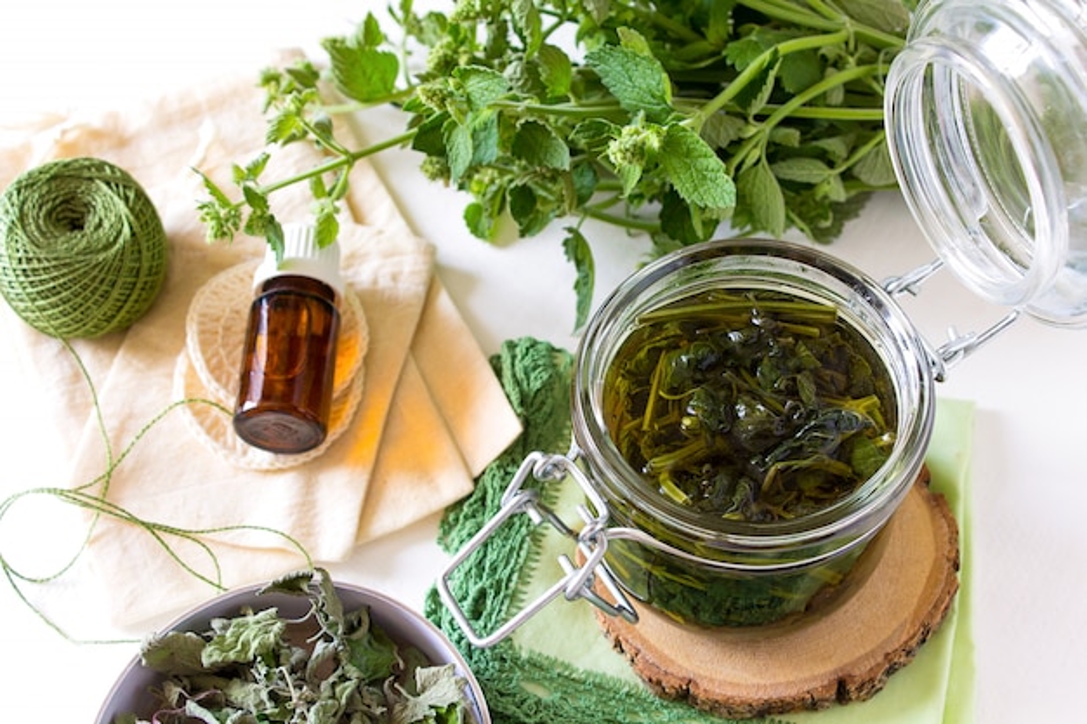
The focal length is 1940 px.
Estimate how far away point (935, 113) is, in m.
0.51
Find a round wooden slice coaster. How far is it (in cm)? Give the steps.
Pixel: (813, 638)
Edge pixels: (653, 690), (955, 568)
Apparent size = sqrt((955 - 653)**2 + (690 - 568)**2) = 326 px
Real size ~ 8.7 cm
Distance = focal length * real size / apparent size = 1940 * 8.7 / 326 = 51.8 cm
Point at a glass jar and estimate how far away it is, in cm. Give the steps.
Pixel: (716, 542)
Edge pixels: (476, 643), (889, 296)
Apparent size = sqrt((889 - 476)**2 + (643 - 296)**2) = 539 px
Real size ~ 13.5 cm
Distance = focal length * real size / apparent size = 1940 * 13.5 / 539 = 48.6 cm
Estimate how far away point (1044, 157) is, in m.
0.45
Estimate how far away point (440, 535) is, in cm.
56.0
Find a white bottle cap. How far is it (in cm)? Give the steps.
Pixel: (303, 259)
Edge pixels: (264, 256), (339, 263)
Apparent size = sqrt((339 - 264)**2 + (263 - 256)**2) = 75 px
Real size ~ 2.1 cm
Distance = focal length * real size / apparent size = 1940 * 2.1 / 75 = 54.3 cm
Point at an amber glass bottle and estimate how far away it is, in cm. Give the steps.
Pixel: (290, 348)
Edge pixels: (276, 452), (306, 226)
Apparent size = sqrt((306 - 276)**2 + (452 - 226)**2) = 228 px
Real size ~ 6.5 cm
Distance = focal length * real size / apparent size = 1940 * 6.5 / 228 = 55.3 cm
